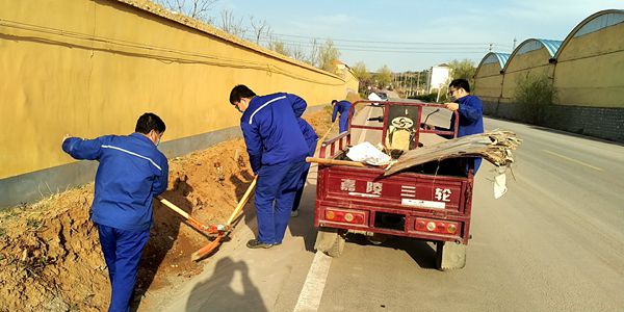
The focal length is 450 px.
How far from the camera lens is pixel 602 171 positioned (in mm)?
11484

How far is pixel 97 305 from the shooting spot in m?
3.68

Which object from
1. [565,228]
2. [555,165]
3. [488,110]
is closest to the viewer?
[565,228]

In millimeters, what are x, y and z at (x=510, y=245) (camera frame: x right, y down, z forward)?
(2404, 1091, 5500)

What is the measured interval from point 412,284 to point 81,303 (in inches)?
113

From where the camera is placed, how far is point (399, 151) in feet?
20.6

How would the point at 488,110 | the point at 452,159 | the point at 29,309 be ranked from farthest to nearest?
1. the point at 488,110
2. the point at 452,159
3. the point at 29,309

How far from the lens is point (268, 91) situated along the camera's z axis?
1473 centimetres

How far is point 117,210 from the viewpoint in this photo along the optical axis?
3.34m

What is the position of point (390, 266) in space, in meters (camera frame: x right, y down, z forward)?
(0.82, 1.16, 4.73)

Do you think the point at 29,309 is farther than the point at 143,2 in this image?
No

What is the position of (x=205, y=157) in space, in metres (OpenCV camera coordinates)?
(-1.91, 0.03, 8.14)

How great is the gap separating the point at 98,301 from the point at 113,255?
495 mm

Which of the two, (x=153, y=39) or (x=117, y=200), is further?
(x=153, y=39)

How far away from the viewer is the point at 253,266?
4602mm

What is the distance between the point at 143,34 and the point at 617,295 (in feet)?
21.3

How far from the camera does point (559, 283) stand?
448 cm

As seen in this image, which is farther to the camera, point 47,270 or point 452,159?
point 452,159

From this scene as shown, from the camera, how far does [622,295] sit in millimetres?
4289

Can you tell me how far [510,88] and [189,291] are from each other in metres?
45.8

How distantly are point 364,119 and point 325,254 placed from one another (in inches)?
889

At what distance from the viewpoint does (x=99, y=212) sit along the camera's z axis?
333cm

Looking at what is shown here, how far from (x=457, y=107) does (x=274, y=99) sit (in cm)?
222
